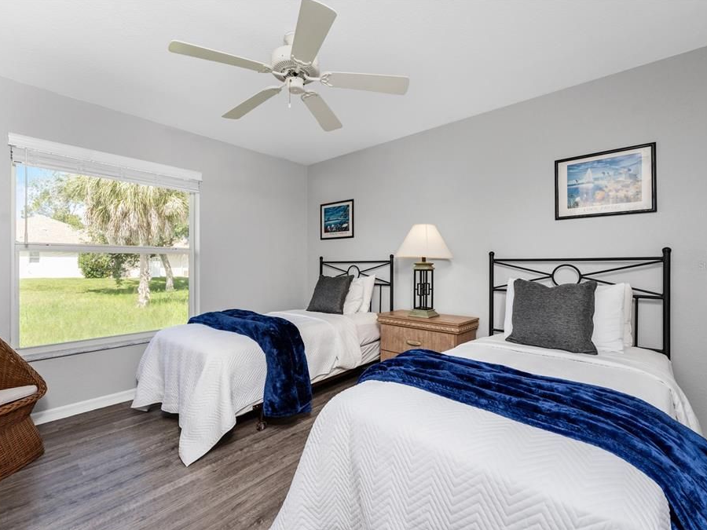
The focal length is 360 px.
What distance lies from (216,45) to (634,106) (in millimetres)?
2779

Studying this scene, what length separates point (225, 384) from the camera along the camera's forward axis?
231 cm

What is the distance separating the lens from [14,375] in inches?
90.1

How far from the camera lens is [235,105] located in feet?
9.87

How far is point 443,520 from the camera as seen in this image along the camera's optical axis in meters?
1.13

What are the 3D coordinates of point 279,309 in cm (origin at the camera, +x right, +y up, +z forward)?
(-93, -56, 449)

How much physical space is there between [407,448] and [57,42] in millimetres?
2931

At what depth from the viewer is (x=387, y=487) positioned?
127 cm

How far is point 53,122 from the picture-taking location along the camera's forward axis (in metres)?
2.75

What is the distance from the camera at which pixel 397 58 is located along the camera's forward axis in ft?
7.73

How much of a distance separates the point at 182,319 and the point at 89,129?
1861mm

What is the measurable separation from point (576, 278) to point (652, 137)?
1.03 metres

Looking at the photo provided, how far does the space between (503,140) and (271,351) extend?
8.42 feet

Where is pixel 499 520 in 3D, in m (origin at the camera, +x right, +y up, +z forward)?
(0.41, -0.72, 1.03)

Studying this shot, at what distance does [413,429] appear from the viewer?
4.14 ft

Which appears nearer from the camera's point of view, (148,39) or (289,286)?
(148,39)

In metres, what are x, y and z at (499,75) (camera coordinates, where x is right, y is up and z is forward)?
(1.02, 1.33, 2.60)

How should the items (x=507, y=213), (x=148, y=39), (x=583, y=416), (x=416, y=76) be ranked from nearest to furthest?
(x=583, y=416), (x=148, y=39), (x=416, y=76), (x=507, y=213)

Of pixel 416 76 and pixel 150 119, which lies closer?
pixel 416 76

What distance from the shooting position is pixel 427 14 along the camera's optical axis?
6.41ft

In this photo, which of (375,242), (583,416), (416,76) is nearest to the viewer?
(583,416)

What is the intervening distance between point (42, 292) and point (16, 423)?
108 centimetres

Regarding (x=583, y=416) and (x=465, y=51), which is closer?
(x=583, y=416)
